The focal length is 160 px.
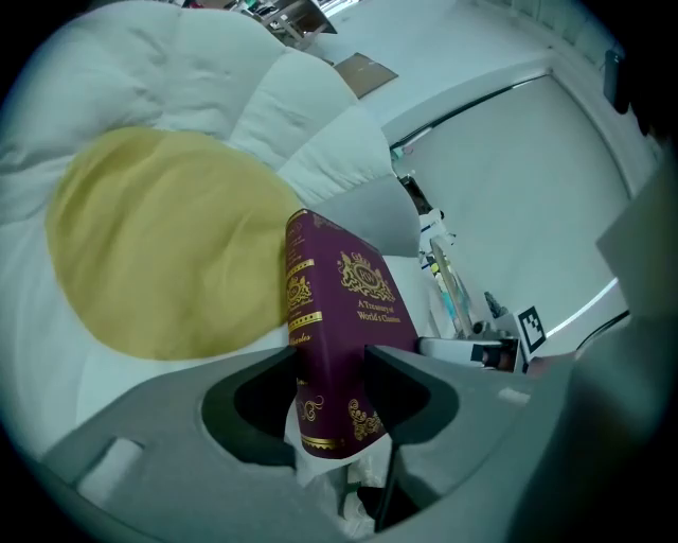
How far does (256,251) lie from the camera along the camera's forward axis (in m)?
0.17

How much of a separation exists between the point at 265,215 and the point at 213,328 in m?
0.15

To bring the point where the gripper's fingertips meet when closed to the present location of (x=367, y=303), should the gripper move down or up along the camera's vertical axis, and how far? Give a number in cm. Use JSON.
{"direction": "up", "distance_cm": 2.4}

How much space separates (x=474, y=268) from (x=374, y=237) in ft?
3.08

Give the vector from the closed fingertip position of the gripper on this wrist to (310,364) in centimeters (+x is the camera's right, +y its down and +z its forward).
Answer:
(-2.5, 0.7, -1.9)

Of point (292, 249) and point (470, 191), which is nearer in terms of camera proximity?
point (292, 249)

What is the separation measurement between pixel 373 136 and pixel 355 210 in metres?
0.26

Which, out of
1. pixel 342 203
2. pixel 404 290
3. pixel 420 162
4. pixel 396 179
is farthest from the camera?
pixel 420 162

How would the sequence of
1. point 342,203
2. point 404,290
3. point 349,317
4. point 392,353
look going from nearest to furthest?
point 392,353 < point 349,317 < point 404,290 < point 342,203

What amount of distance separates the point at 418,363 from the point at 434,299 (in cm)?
89.4

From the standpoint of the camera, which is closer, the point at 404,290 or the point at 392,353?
the point at 392,353

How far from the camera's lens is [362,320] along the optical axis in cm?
12.0

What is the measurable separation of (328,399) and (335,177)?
41.9cm

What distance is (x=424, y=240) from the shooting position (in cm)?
80.7

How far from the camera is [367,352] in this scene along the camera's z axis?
8.9cm

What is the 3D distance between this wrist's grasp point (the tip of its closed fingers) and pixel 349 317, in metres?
0.02

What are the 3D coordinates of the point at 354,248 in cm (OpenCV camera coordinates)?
(1.7, -2.0, 15.7)

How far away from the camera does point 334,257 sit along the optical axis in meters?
0.13

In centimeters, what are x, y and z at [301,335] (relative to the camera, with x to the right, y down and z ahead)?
(-2.4, 4.5, 10.1)

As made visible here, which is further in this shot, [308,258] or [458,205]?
[458,205]

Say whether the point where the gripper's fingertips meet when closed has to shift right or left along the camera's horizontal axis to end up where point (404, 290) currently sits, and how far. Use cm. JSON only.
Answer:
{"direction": "right", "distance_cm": 13.1}

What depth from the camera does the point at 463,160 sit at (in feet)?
2.66

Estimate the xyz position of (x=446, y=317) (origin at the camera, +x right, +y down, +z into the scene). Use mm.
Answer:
(616, 277, 783)

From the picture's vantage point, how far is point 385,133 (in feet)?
2.81

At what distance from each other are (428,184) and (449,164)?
215 mm

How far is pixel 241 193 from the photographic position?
18.3cm

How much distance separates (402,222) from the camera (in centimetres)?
40.1
